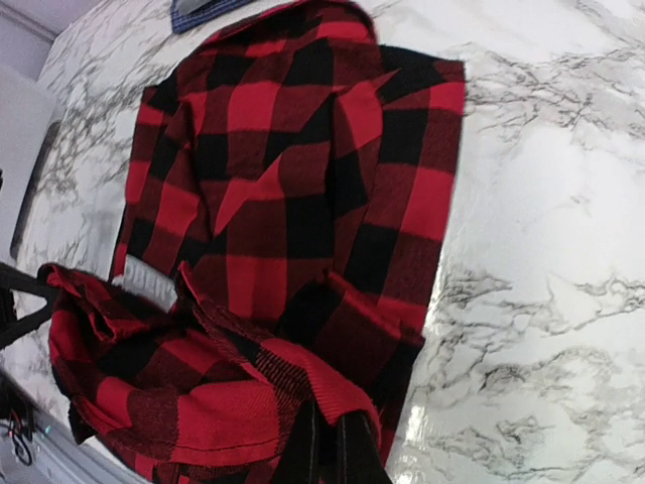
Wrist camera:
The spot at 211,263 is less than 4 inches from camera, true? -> no
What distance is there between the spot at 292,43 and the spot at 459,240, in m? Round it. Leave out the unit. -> 0.19
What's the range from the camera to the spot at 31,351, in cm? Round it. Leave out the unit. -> 36
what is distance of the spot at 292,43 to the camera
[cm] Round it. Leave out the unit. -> 24
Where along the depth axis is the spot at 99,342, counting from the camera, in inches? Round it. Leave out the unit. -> 7
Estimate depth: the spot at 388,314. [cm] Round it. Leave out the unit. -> 18
